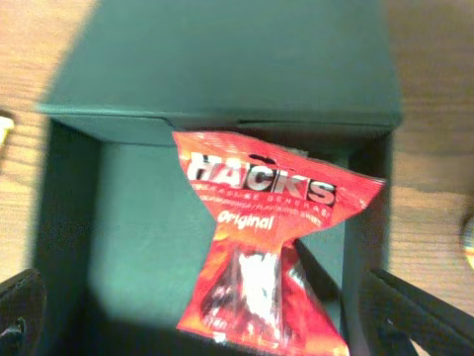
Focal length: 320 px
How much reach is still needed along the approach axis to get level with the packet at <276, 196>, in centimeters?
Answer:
9.0 centimeters ahead.
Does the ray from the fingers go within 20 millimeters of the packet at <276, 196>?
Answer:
No
